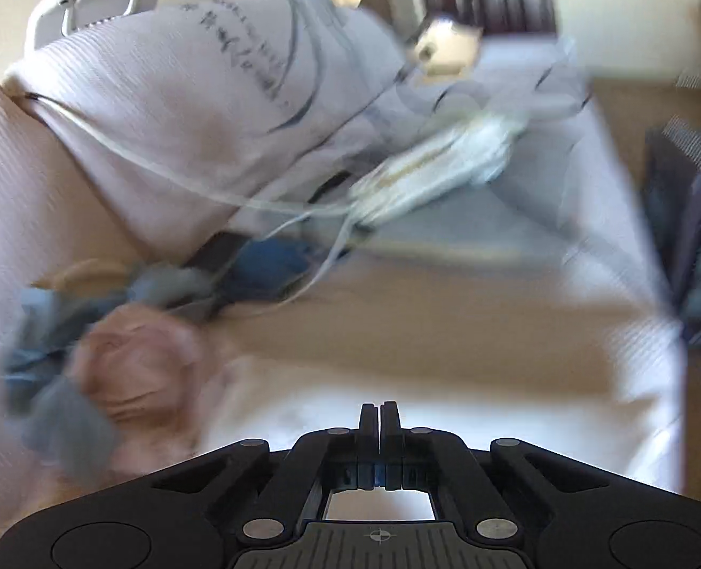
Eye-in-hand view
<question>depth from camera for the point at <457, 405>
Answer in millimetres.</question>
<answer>around 210 millimetres</answer>
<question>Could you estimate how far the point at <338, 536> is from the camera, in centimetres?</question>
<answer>around 5.4 centimetres</answer>
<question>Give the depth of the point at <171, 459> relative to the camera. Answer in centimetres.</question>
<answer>around 29.6 centimetres</answer>
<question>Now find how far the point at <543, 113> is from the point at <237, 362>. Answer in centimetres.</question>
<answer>around 79.4 centimetres</answer>
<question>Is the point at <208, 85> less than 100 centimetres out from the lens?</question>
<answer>yes</answer>
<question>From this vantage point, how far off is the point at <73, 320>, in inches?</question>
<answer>around 14.6 inches</answer>
